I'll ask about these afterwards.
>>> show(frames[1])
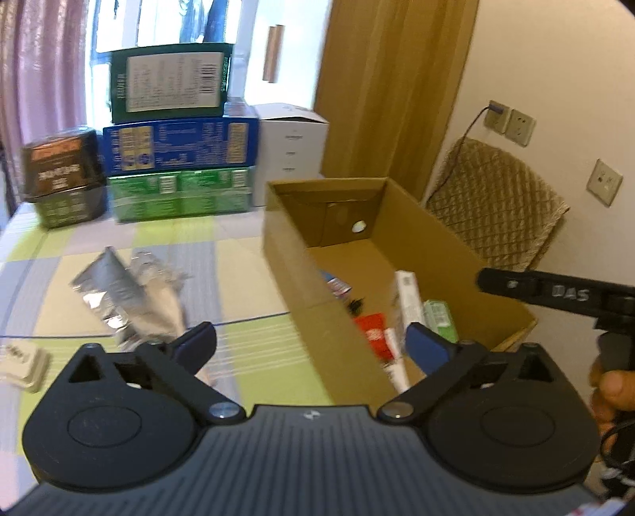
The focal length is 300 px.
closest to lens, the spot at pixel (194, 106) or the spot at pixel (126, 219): The spot at pixel (194, 106)
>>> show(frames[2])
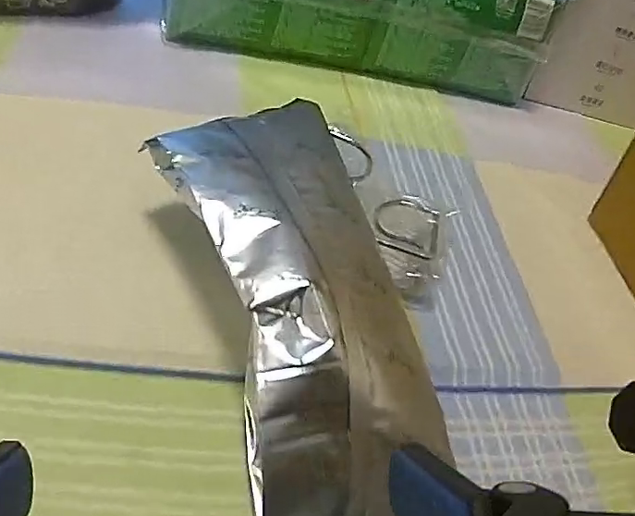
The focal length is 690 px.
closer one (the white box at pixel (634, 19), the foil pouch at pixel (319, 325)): The foil pouch
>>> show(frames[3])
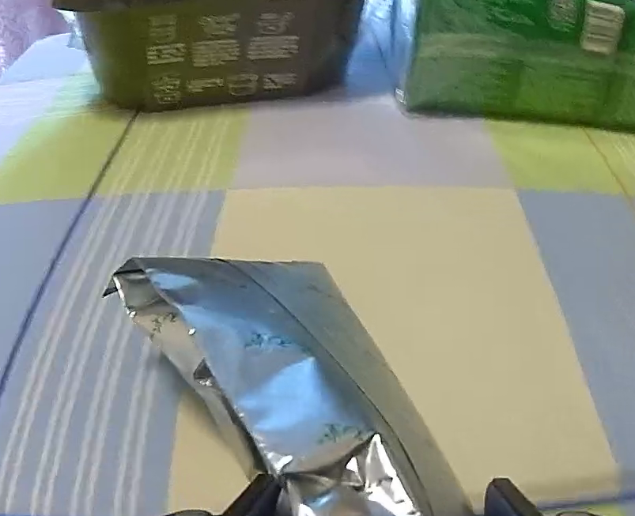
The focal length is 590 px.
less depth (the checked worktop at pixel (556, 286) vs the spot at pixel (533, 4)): The checked worktop at pixel (556, 286)
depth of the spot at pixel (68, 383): 8 inches
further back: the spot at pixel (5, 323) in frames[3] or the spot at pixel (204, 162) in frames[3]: The spot at pixel (204, 162) in frames[3]
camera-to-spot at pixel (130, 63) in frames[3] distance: 13 inches
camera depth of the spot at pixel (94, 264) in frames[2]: 11 inches
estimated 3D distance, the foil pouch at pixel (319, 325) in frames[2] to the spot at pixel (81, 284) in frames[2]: 4 inches
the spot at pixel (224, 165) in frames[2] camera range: 10 inches
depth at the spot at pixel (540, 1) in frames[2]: 18 inches
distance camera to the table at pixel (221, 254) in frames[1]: 18 inches
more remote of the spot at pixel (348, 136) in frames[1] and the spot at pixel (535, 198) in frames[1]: The spot at pixel (348, 136) in frames[1]
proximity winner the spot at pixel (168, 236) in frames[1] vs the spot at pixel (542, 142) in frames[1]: The spot at pixel (168, 236) in frames[1]
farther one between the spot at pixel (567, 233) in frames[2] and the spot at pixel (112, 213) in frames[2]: The spot at pixel (567, 233) in frames[2]
